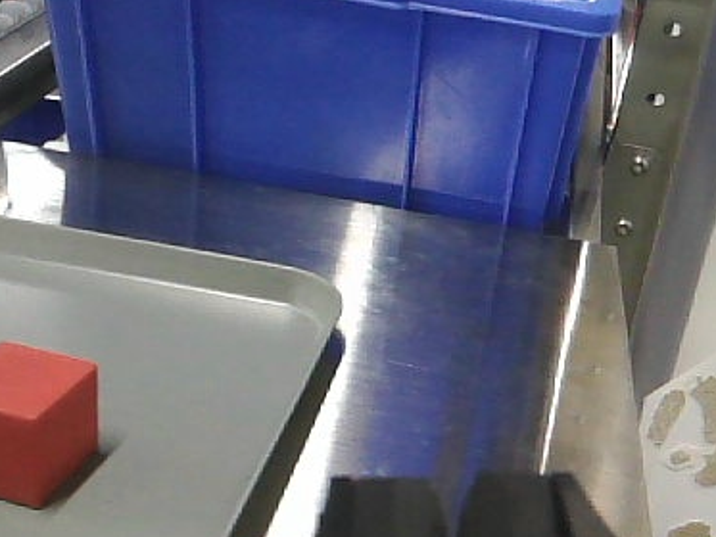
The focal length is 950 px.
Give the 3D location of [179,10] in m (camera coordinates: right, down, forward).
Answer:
(-0.100, -0.146, 0.555)

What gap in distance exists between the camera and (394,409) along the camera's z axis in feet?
1.241

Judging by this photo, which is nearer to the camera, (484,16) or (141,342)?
(141,342)

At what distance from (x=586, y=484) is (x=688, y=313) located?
0.476m

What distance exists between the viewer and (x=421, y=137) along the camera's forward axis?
562 millimetres

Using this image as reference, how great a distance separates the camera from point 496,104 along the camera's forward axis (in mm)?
541

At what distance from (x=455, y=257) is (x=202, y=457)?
0.219m

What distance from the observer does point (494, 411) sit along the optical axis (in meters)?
0.382

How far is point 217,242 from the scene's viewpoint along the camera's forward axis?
51.2 cm

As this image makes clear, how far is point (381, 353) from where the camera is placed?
417mm

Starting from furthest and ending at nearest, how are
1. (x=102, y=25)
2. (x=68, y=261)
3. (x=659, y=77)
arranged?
(x=659, y=77)
(x=102, y=25)
(x=68, y=261)

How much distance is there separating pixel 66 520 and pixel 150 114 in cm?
33.7

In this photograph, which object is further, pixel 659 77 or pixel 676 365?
pixel 676 365

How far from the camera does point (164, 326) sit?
1.366 feet

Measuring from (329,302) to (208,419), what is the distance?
8.6 cm

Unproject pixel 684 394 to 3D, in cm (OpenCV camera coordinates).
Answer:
(28.2, 10.9, 80.4)

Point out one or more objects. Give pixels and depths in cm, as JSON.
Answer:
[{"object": "perforated steel post", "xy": [672, 29], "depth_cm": 62.5}]

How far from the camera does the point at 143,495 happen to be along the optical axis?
1.051 ft
